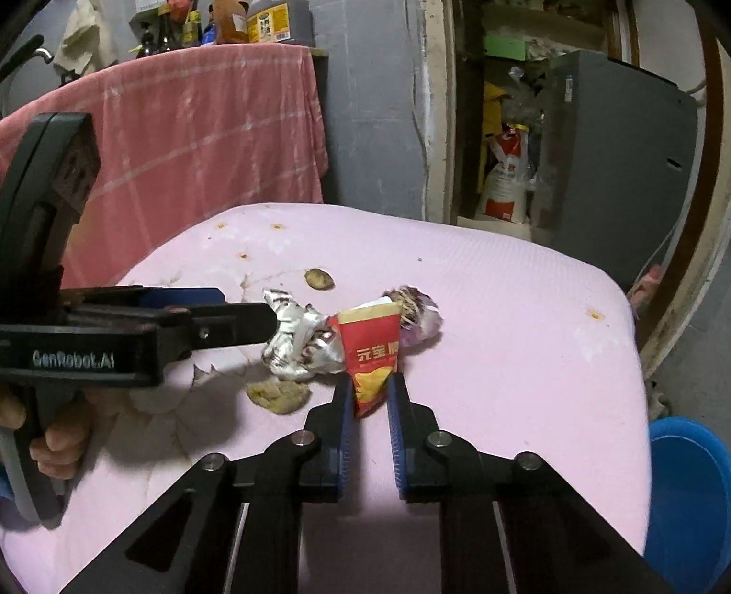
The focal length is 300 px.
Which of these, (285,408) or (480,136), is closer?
(285,408)

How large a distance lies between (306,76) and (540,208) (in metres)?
1.091

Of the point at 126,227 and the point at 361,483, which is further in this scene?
the point at 126,227

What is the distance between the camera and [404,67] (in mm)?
445

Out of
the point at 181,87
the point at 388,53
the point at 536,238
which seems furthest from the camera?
the point at 536,238

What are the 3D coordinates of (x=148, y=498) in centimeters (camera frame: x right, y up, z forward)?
(-9.4, -8.6, 7.7)

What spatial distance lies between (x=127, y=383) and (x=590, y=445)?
0.600ft

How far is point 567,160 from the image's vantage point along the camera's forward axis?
2.297 feet

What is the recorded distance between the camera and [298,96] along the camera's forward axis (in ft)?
1.431

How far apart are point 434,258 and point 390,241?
0.043 m

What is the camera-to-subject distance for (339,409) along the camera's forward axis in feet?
0.306

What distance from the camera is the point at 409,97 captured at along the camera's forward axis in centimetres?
48.4

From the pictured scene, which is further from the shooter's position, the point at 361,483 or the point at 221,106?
the point at 221,106

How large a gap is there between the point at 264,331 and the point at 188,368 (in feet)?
0.184

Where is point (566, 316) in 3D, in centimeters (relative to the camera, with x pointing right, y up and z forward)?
(12.5, -1.1, 15.3)

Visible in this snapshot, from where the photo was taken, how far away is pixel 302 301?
0.643 feet

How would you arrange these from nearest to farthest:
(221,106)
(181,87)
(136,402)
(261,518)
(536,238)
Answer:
(261,518)
(136,402)
(181,87)
(221,106)
(536,238)

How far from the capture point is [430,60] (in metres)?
0.419

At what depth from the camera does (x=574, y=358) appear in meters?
0.129

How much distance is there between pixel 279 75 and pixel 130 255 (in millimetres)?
369

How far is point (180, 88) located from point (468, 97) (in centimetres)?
121.9

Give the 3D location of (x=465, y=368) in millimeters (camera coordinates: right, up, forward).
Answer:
(50, -35, 137)

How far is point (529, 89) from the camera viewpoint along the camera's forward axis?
0.985m
